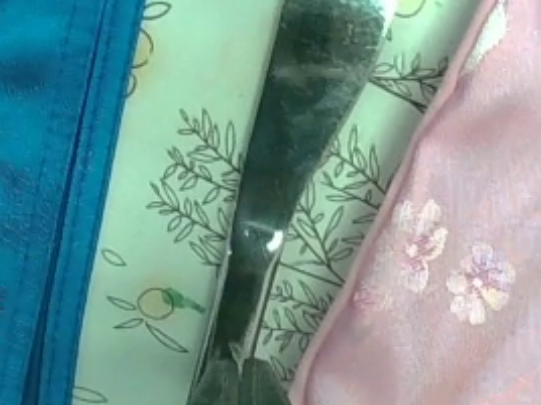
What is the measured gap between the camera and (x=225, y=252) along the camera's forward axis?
0.182m

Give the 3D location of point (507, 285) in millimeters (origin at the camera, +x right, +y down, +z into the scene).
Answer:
(52, 18, 173)

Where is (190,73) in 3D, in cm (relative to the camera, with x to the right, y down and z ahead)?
(-1.7, -2.7, 17.3)

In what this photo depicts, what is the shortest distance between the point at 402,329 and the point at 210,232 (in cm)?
4.8

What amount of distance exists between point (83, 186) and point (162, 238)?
21mm

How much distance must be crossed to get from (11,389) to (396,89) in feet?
0.376

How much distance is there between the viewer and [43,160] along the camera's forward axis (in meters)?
0.177

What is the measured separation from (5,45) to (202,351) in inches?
3.21

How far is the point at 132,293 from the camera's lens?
0.185 metres

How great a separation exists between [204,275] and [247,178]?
1.01 inches

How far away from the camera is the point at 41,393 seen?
18.9 centimetres

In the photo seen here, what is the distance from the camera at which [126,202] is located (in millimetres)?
180

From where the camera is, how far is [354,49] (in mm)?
171

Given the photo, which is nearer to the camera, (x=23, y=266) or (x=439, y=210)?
(x=439, y=210)

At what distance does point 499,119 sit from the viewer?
158 mm

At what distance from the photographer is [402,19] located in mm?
170

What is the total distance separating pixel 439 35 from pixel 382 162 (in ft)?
0.095

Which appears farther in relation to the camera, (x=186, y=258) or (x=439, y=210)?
(x=186, y=258)

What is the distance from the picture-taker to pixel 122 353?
188mm

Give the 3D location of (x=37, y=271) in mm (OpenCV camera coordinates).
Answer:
(-54, 16, 182)
